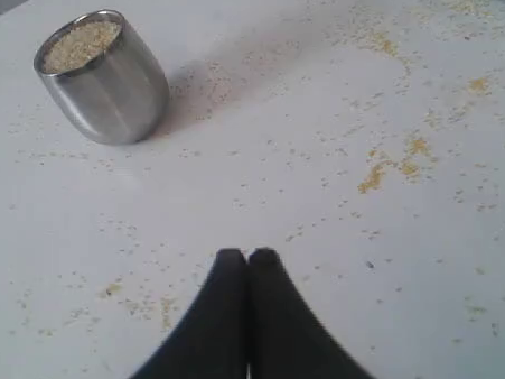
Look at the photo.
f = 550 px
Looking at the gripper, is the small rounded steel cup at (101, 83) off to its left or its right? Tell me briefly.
My answer: left.
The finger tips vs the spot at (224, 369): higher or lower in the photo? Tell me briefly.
The finger tips are higher in the photo.
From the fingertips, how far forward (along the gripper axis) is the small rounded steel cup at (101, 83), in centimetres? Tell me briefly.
23.4 centimetres along the approach axis.
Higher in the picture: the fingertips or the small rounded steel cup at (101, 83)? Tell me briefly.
The small rounded steel cup at (101, 83) is higher in the picture.
